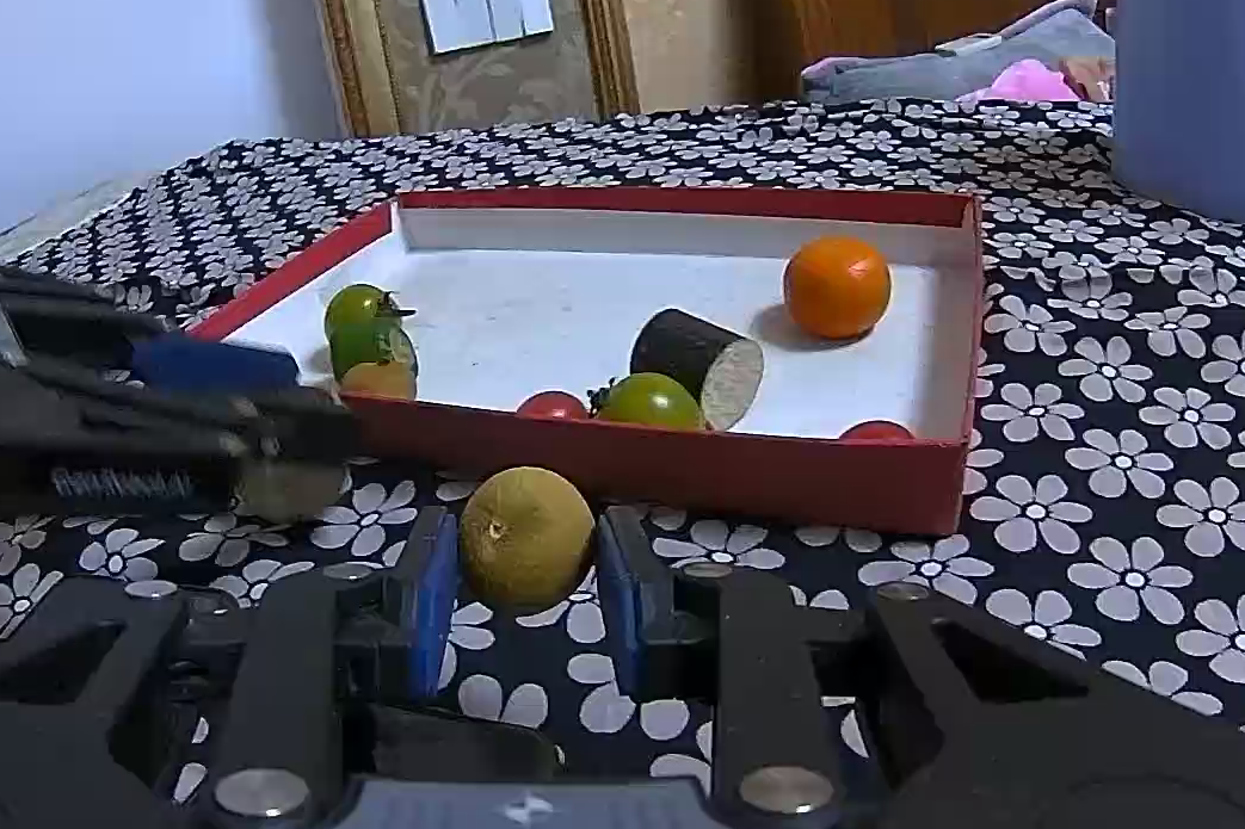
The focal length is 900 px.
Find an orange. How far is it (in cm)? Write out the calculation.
Location: (834, 283)
Opposite edges: (837, 236), (837, 339)
Apparent span = 339 - 236 = 103 px
Physical span ~ 4.0 cm
Distance = focal length * physical span / apparent span = 900 * 4.0 / 103 = 35.0 cm
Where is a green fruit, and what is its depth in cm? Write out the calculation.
Location: (642, 396)
Opposite edges: (594, 393), (697, 404)
Apparent span = sqrt((697 - 594)**2 + (404 - 393)**2) = 104 px
Physical span ~ 3.3 cm
Distance = focal length * physical span / apparent span = 900 * 3.3 / 104 = 28.6 cm
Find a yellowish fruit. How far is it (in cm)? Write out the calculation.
Location: (523, 525)
Opposite edges: (520, 606), (530, 467)
Apparent span = sqrt((530 - 520)**2 + (606 - 467)**2) = 139 px
Physical span ~ 2.2 cm
Distance = focal length * physical span / apparent span = 900 * 2.2 / 139 = 14.2 cm
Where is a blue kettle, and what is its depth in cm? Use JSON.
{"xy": [1226, 105], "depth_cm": 35.9}
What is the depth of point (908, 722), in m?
0.07
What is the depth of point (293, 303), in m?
0.44
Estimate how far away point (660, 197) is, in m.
0.43
